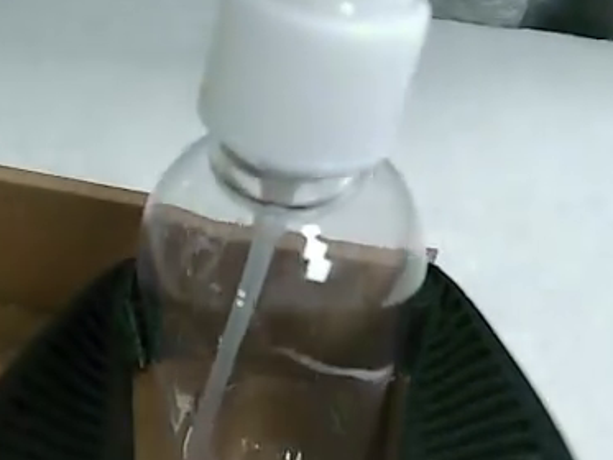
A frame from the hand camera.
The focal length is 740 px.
Taking the surface at x=523, y=418 as the reference, the surface at x=120, y=115 is farther away by 15.8 centimeters.
The depth of the surface at x=457, y=18 is 30.3 centimeters.
The surface at x=505, y=283 and the surface at x=543, y=345 sit about 2.2 centimeters from each other.
Seen from the camera, the surface at x=27, y=301 lies at a depth of 20.2 centimeters.
A string stretched from the surface at x=27, y=301 to the surface at x=457, y=18 would measure 20.1 centimeters.
From where the picture was taken, the surface at x=505, y=283 is about 22.4 centimeters away.
Taking depth into account, the surface at x=602, y=354 and the surface at x=120, y=115 are 17.0 centimeters apart.
Seen from the camera, the surface at x=602, y=354 lies at a depth of 21.2 centimeters.
